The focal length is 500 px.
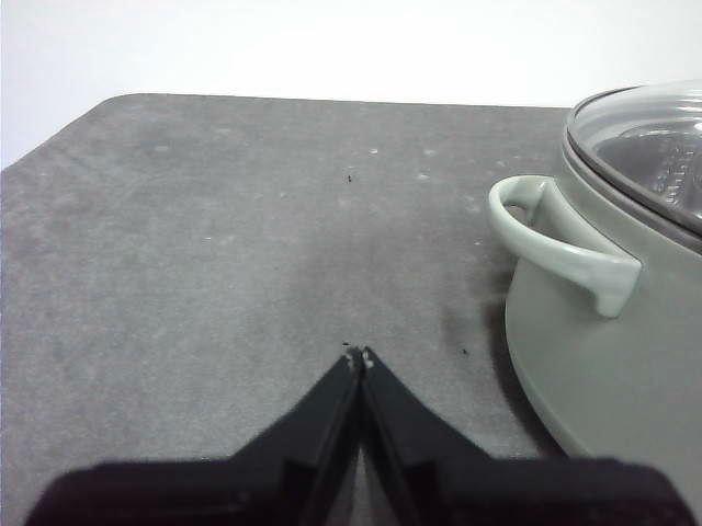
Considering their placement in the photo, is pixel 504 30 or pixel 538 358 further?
pixel 504 30

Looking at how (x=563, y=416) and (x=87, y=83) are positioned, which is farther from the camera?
(x=87, y=83)

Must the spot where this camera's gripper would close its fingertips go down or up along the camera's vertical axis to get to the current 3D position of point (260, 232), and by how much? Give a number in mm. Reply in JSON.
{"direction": "up", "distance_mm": 52}

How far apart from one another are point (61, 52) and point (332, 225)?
54.4 centimetres

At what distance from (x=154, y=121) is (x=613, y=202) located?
599 millimetres

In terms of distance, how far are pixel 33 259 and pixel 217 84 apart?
439 millimetres

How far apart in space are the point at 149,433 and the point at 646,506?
0.797ft

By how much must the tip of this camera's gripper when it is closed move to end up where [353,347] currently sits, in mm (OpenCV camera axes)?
(-3, 24, 167)

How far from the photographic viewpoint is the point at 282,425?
90 mm

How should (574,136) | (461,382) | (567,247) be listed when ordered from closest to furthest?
(567,247) → (574,136) → (461,382)

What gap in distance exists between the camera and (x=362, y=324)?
31.8 cm

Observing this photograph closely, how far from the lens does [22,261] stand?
366 mm

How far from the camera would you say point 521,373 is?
251 millimetres

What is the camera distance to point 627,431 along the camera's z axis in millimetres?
191

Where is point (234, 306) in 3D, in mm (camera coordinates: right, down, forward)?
(-83, 28, 330)

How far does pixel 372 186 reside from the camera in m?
0.493

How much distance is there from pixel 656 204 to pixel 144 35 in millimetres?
717

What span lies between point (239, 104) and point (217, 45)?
3.34 inches

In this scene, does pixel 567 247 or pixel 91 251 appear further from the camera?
pixel 91 251

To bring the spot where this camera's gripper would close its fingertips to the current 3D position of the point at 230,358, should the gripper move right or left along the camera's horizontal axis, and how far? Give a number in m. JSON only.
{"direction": "left", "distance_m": 0.075}

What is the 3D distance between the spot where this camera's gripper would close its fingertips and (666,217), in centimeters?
11.4

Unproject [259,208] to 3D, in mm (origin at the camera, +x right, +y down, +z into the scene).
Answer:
(-90, -49, 447)

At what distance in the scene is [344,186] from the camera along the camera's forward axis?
491 millimetres

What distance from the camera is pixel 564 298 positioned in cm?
20.9

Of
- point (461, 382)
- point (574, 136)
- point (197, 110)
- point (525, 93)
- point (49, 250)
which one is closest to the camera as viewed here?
point (574, 136)

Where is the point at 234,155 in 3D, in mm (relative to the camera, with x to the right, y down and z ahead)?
(-138, -120, 550)

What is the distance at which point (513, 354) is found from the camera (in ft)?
0.853
